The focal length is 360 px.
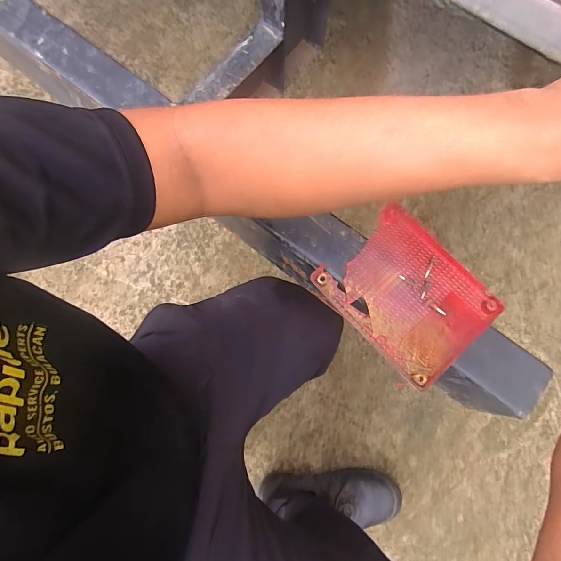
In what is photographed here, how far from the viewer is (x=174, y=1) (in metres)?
1.086

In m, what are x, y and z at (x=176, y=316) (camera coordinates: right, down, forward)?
(-0.160, 0.056, 0.553)

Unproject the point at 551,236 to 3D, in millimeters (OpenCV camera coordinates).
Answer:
(697, -113, 925)

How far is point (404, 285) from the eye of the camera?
37.0 cm

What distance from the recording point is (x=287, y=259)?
42.5 centimetres

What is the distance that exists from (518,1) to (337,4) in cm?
96.6

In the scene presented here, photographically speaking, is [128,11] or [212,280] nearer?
[212,280]

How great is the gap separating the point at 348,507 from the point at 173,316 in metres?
0.509

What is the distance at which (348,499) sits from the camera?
2.338 feet

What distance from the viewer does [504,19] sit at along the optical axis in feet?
0.840

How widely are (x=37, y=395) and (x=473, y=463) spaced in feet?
2.931

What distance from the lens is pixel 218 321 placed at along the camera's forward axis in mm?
537

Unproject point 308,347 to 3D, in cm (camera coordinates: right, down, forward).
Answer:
(4.3, 10.1, 54.1)

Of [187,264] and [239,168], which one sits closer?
[239,168]

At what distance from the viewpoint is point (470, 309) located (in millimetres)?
362

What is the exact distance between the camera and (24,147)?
202 millimetres

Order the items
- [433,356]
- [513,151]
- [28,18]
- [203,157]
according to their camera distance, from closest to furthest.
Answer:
1. [513,151]
2. [203,157]
3. [433,356]
4. [28,18]

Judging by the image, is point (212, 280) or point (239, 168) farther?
point (212, 280)

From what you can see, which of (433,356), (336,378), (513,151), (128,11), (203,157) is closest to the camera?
(513,151)

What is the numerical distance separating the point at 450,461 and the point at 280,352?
1.826ft

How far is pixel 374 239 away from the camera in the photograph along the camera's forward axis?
0.385m

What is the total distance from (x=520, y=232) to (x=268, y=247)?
0.799m

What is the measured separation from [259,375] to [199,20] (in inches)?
43.30
